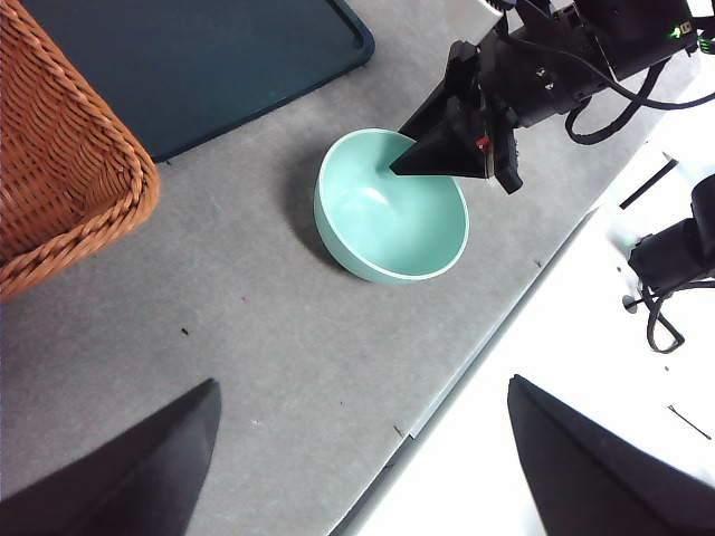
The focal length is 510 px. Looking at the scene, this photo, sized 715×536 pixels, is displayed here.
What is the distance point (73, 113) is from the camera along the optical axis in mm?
285

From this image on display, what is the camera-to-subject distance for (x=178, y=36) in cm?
39.5

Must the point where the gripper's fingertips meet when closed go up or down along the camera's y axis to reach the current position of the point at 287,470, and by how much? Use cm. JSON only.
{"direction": "down", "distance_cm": 9.5}

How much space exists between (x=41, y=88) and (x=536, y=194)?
0.42 metres

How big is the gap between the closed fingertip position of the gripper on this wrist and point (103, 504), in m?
0.06

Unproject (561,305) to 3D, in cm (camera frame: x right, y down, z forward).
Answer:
(18.0, 3.4, 46.8)

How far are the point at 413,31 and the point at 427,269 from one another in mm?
292

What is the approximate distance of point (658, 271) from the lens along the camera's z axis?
0.51 m

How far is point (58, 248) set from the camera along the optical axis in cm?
24.7

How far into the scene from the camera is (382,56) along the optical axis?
492mm

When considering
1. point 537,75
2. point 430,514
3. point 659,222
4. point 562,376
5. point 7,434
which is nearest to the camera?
point 7,434

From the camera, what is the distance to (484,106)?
34.7 cm

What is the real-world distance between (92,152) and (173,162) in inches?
2.83

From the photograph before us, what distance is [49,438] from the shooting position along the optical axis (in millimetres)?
270

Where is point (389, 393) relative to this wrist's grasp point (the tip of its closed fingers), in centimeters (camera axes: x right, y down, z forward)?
(1.6, 6.0, 24.0)

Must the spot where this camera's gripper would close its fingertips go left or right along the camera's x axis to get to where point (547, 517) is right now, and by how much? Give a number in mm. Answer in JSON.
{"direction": "right", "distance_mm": 35}

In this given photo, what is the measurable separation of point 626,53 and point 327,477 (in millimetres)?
312

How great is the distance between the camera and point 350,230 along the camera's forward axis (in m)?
0.40

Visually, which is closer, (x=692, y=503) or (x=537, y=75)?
(x=692, y=503)

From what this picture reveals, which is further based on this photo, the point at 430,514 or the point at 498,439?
the point at 498,439

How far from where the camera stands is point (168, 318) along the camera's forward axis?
0.32 meters

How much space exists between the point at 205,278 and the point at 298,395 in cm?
10.0

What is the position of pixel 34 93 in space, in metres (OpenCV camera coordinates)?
(-0.191, -0.101, 0.293)

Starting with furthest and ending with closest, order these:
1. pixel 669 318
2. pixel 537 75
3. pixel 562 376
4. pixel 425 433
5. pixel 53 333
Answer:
pixel 669 318
pixel 562 376
pixel 425 433
pixel 537 75
pixel 53 333

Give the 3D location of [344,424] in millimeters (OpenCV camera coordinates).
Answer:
(-14, 105, 340)

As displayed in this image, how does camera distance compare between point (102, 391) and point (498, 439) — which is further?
point (498, 439)

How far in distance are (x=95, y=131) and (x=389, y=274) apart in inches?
7.53
